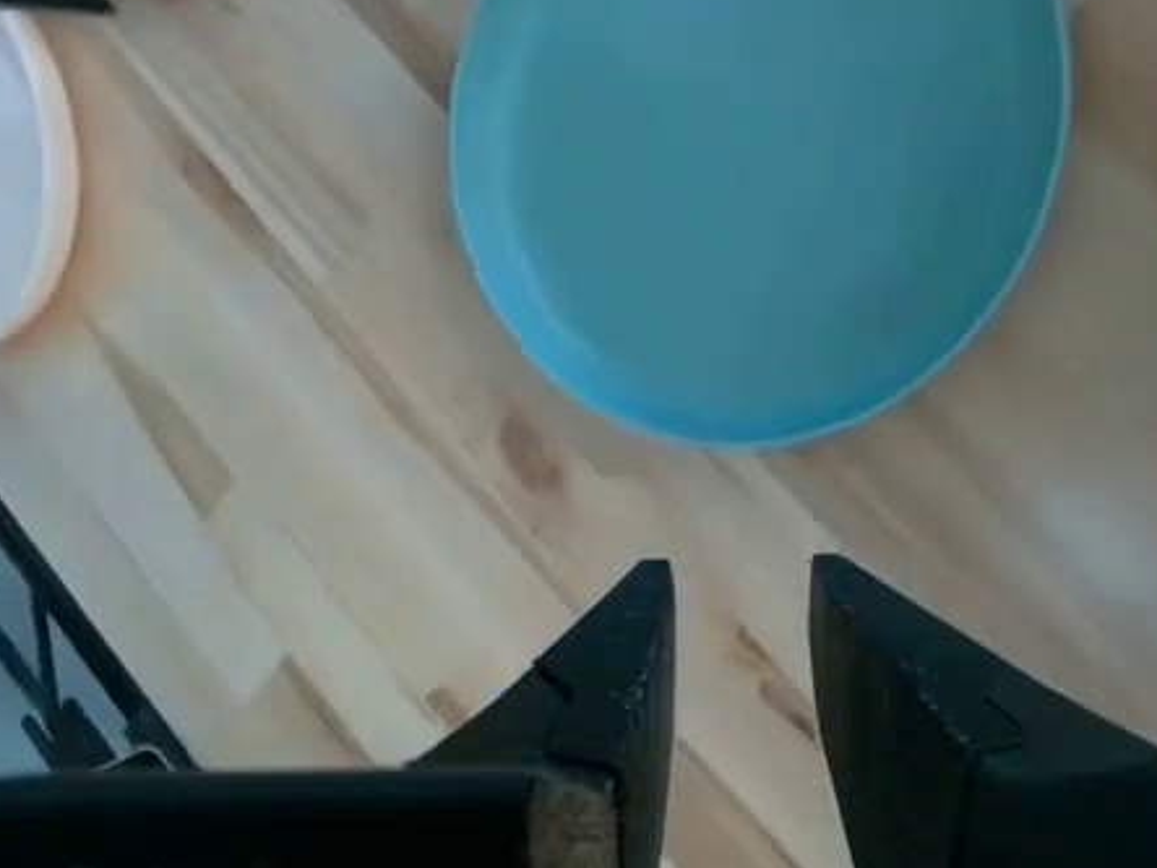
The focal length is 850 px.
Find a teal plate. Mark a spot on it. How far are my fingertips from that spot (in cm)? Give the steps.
Where the fingertips would meet: at (743, 594), depth ≈ 10.9 cm
Teal plate: at (764, 191), depth ≈ 26.4 cm
Ahead = object depth - fingertip depth = 26.4 - 10.9 = 15.5 cm
Right of the fingertips ≈ 2.2 cm
Down from the fingertips ≈ -9.9 cm
Straight-line distance = √(ahead² + right² + down²) = √(15.5² + 2.2² + (-9.9)²) = 18.5 cm
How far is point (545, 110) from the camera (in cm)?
28.6
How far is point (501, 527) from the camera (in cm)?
32.1
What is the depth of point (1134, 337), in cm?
23.4
